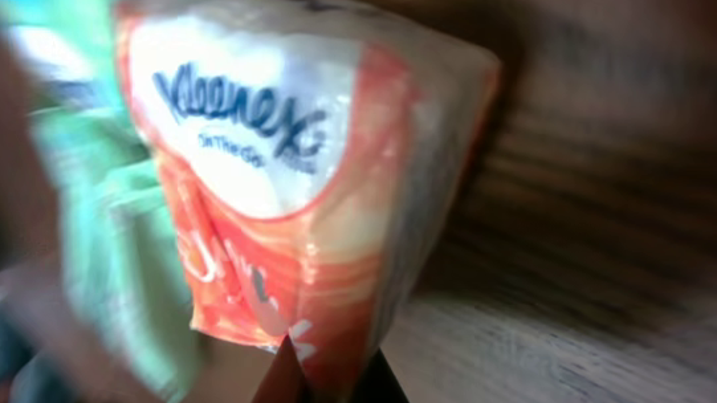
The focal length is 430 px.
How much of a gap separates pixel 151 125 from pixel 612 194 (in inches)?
3.12

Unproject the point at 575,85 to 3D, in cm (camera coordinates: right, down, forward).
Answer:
(3.3, -1.8, 6.6)

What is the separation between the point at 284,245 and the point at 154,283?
0.101m

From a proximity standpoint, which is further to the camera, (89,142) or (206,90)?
(89,142)

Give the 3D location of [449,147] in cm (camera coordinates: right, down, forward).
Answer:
(1.4, -0.8, 6.8)

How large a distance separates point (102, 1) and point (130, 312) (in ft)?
0.336

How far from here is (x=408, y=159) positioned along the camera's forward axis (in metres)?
0.062

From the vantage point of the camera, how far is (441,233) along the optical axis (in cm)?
9.3

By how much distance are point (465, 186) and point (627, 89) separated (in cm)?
3.1

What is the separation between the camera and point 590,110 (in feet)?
0.218

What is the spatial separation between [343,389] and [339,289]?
0.058 ft

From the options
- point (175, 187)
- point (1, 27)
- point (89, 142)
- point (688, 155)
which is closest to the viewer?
point (688, 155)

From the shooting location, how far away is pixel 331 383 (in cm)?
7.1

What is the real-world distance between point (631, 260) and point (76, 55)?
12.5 cm

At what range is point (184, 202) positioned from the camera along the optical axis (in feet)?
0.277

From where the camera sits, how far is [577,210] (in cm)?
7.4

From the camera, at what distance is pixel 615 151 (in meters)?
0.067

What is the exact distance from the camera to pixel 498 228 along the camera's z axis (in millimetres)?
84

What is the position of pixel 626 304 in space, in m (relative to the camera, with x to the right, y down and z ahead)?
(0.047, 0.018, 0.076)

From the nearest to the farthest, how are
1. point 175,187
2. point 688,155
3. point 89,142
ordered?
point 688,155, point 175,187, point 89,142

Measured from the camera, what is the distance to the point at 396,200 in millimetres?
64

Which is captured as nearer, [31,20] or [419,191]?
[419,191]

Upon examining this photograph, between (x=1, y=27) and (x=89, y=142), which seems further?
(x=1, y=27)
